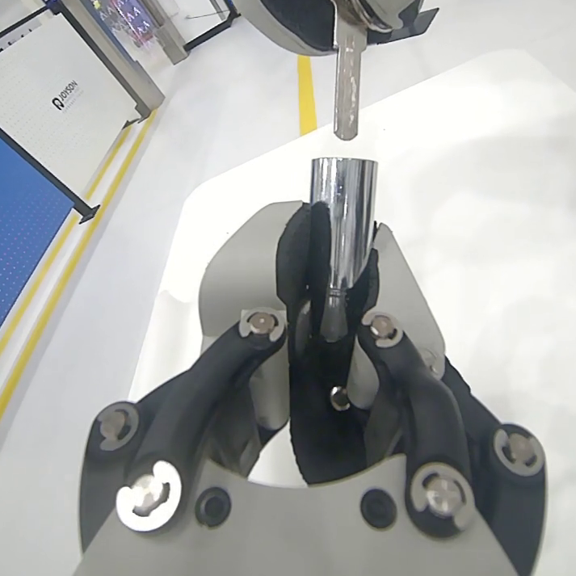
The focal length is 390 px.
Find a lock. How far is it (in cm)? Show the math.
Pixel: (344, 187)
Edges: (338, 288), (345, 157)
Size in pixels = sqrt((345 - 338)**2 + (288 - 157)**2) = 131 px
Actual size ~ 3.9 cm
Depth = focal length * actual size / size in pixels = 390 * 3.9 / 131 = 11.6 cm
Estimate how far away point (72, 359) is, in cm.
166.9
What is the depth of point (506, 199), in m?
0.389
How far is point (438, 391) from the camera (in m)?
0.077
